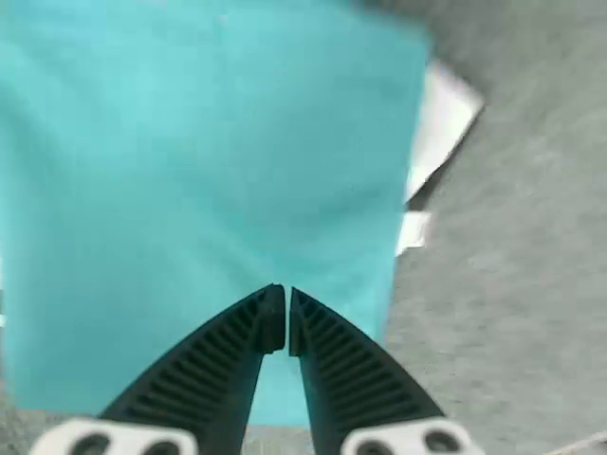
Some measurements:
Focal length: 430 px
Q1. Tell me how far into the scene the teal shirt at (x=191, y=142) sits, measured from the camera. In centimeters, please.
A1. 19.6 centimeters

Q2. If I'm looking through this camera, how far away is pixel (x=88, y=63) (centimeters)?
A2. 18.4 centimeters

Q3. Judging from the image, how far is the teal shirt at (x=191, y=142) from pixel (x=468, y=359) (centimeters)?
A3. 20.0 centimeters

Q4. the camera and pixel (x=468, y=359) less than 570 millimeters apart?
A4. yes

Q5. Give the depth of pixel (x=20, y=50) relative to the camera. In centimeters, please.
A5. 18.0 centimeters

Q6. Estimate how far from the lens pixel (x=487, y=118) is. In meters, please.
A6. 0.220 meters

